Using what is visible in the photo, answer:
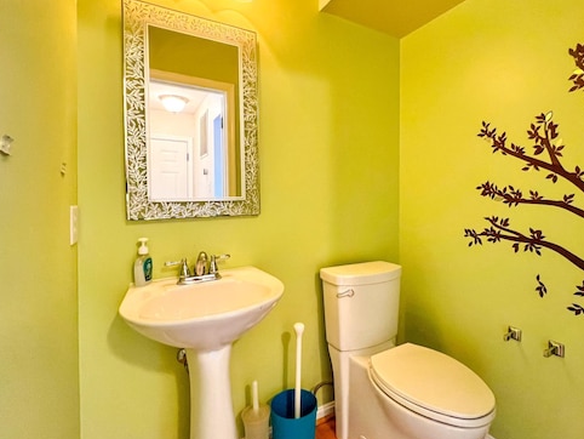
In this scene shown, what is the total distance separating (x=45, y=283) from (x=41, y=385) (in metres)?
0.22

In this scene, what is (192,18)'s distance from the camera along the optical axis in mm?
1233

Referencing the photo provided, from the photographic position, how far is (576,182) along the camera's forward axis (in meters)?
0.96

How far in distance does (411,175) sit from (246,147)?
0.95 meters

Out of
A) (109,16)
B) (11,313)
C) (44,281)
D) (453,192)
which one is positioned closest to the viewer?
(11,313)

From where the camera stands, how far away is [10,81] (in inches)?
23.6

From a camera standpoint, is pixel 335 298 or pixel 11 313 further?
pixel 335 298

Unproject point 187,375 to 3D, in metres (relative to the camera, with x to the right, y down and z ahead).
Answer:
(-0.41, 0.64, 1.34)

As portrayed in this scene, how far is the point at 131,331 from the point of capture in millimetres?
1252

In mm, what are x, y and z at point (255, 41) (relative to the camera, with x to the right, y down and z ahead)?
(-154, -801, 1332)

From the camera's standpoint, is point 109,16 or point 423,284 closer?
point 109,16

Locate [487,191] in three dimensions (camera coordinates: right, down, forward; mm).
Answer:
(900, -131, 1252)

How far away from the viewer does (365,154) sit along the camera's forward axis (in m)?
1.63

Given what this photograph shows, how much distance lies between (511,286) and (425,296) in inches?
18.8

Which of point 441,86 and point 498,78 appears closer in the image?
point 498,78

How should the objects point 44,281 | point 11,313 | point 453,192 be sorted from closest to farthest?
point 11,313 < point 44,281 < point 453,192

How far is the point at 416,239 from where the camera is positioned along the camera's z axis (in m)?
1.65

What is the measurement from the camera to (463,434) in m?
0.91

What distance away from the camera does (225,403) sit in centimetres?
113

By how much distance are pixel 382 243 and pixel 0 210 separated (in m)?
1.55

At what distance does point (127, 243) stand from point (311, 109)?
0.99 m

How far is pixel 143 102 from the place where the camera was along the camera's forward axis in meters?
1.19

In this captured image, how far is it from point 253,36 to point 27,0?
84cm
